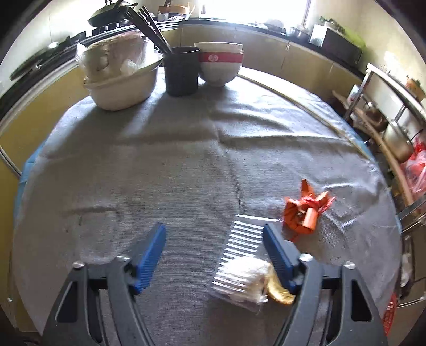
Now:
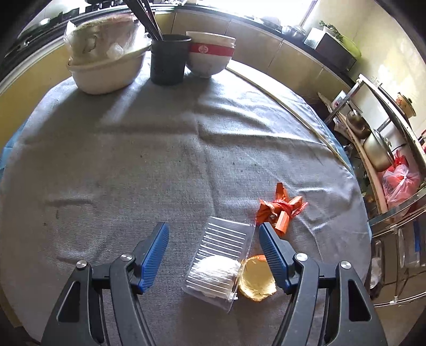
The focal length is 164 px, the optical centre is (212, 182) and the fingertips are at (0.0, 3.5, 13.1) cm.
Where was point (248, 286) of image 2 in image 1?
[277, 289]
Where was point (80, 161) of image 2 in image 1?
[102, 171]
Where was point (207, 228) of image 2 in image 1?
[232, 230]
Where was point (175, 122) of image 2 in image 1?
[194, 130]
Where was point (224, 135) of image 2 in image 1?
[244, 138]
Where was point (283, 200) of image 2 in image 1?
[309, 197]
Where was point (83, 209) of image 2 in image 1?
[106, 216]
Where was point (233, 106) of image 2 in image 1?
[250, 110]
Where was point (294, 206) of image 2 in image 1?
[320, 201]
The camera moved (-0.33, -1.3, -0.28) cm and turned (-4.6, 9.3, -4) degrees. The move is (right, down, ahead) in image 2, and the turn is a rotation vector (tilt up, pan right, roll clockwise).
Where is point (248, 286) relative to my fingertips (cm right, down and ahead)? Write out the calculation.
In image 1: (277, 289)
Lens distortion: too large to triangulate
Depth by eye ~ 14.5 cm
Right of the camera ~ 3.8 cm
Down from the camera ~ 10.9 cm
Offset = (right, down, depth) - fingertips = (3.8, 10.9, 14.5) - (0.0, 3.5, 13.1) = (3.8, 7.4, 1.4) cm
Is that point where the fingertips would close? no
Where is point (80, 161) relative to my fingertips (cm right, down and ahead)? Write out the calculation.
In image 1: (102, 171)
Lens distortion: too large to triangulate
Depth by eye ~ 16.7 cm
Right of the camera ~ -18.0 cm
Down from the camera ~ -2.9 cm
Offset = (right, down, depth) - fingertips = (-18.0, -2.9, 16.7) - (0.0, 3.5, 13.1) = (-18.0, -6.4, 3.6) cm
Is that point where the fingertips would close? no
